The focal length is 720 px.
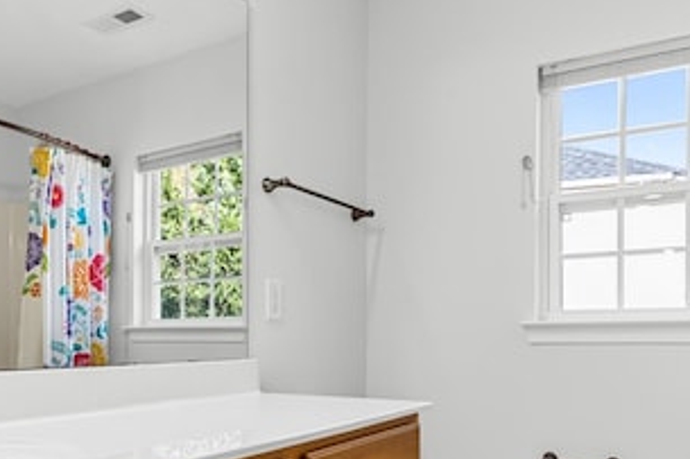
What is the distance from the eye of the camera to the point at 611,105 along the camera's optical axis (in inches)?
103

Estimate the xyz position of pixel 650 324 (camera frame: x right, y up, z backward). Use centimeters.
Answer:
(95, -31, -239)

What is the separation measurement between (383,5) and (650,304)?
1.50 metres

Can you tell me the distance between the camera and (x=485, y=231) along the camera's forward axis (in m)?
2.66

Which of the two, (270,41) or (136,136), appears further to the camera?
(270,41)

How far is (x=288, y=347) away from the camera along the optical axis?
2.32 meters

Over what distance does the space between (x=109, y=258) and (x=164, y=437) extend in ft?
2.01

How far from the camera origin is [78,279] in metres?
1.61

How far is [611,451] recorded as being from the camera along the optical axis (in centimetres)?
240

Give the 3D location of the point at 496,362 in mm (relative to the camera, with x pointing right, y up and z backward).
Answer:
(527, -479, -2591)

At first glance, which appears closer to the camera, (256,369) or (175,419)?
(175,419)

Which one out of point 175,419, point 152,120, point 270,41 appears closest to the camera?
point 175,419

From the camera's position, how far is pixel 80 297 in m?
1.61

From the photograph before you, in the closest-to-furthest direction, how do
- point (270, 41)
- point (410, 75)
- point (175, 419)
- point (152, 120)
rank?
point (175, 419) < point (152, 120) < point (270, 41) < point (410, 75)

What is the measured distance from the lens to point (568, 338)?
8.18ft

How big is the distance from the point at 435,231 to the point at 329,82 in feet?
2.20

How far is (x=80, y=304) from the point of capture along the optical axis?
1609 millimetres

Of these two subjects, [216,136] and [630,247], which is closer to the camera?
[216,136]

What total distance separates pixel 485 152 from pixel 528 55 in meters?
0.35

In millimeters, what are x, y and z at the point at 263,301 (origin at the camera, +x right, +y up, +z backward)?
(-255, -226, -2197)

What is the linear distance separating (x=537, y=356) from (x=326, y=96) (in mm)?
1172

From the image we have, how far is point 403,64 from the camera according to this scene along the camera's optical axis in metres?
2.92

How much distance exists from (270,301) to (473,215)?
2.86 feet
